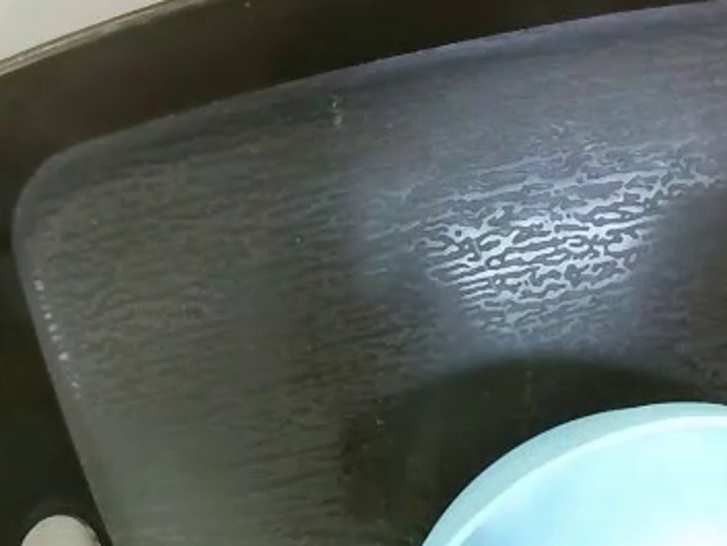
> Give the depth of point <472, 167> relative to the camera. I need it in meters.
Roughly 0.171 m
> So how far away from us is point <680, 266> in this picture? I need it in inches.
Roughly 7.1 in
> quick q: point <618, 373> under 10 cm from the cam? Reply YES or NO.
NO
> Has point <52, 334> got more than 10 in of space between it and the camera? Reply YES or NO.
NO
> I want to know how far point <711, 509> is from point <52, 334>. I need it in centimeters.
Roughly 15.4 cm
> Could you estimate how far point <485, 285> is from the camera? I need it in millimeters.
Roughly 175 mm
